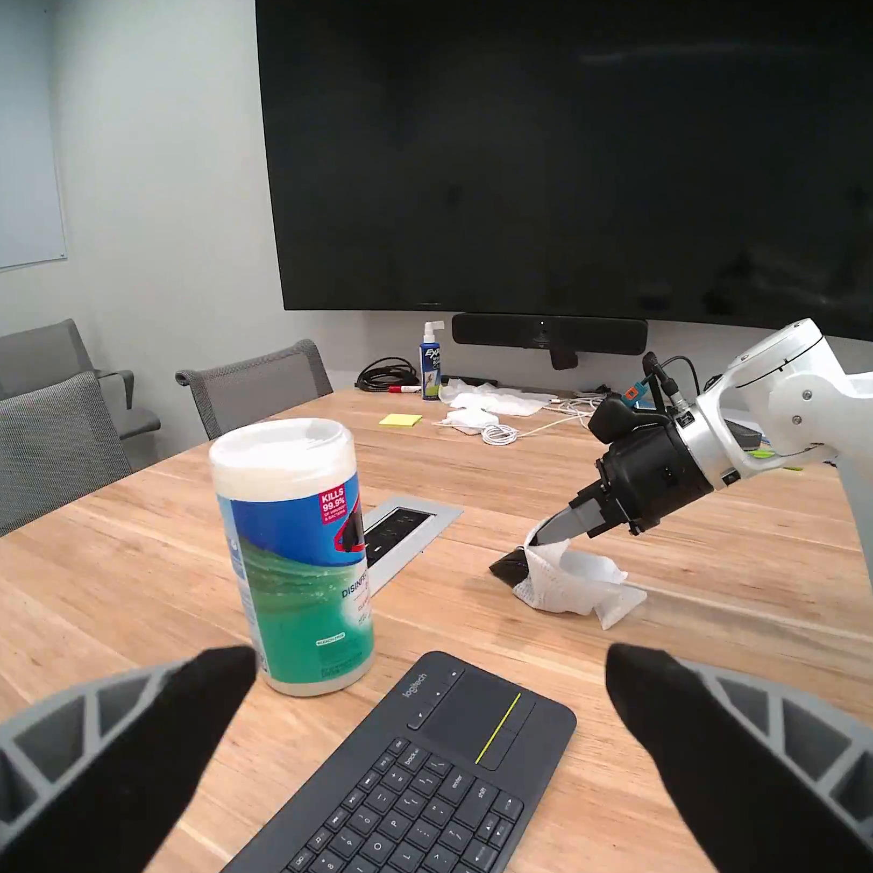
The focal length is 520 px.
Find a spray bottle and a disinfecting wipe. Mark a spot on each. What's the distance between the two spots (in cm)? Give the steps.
Spray bottle: pixel (426, 346), depth ≈ 127.1 cm
Disinfecting wipe: pixel (283, 475), depth ≈ 34.6 cm
Offset across the image ≈ 39.7 cm
Depth offset = 127.1 - 34.6 = 92.5 cm
Straight-line distance = √(offset across the image² + depth offset²) = √(39.7² + 92.5²) = 100.7 cm
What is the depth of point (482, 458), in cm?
93.3
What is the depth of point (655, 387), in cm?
43.7
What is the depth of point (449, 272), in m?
1.26
